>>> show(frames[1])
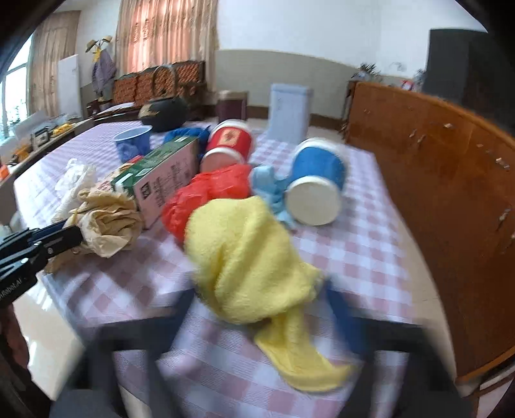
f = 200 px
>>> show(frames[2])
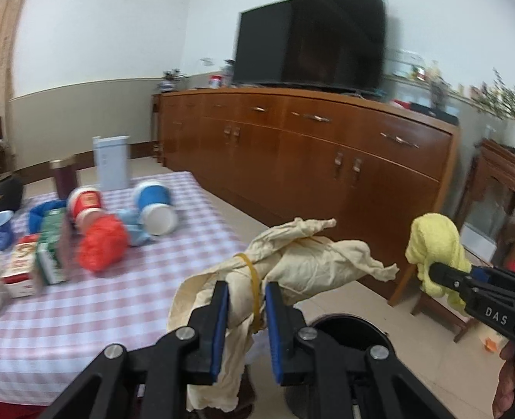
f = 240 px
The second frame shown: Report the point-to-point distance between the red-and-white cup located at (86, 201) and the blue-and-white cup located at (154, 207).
127 mm
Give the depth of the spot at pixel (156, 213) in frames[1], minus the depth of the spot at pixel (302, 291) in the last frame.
48 mm
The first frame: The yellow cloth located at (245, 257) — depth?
93 mm
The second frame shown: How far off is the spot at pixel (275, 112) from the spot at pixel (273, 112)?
13 mm
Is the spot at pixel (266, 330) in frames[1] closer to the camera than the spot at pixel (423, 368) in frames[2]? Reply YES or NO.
YES
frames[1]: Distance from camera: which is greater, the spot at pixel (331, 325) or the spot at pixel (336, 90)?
the spot at pixel (336, 90)
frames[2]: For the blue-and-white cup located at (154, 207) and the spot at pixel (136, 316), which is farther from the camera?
the blue-and-white cup located at (154, 207)
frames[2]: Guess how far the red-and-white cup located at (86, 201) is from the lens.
308 mm
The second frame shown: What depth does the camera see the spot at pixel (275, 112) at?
1125 mm
